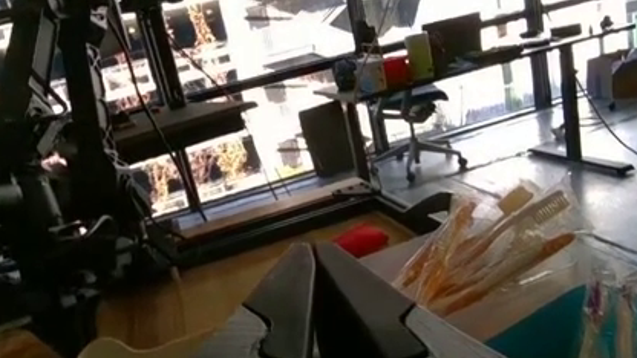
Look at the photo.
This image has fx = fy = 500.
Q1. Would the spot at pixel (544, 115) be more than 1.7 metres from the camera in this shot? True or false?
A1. true

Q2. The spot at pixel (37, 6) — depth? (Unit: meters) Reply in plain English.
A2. From the viewpoint of this photo, the spot at pixel (37, 6) is 0.55 metres away.

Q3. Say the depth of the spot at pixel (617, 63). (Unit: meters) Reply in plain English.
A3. The range from the camera to the spot at pixel (617, 63) is 3.86 metres.

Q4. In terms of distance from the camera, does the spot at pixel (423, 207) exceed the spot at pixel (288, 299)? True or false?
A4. true

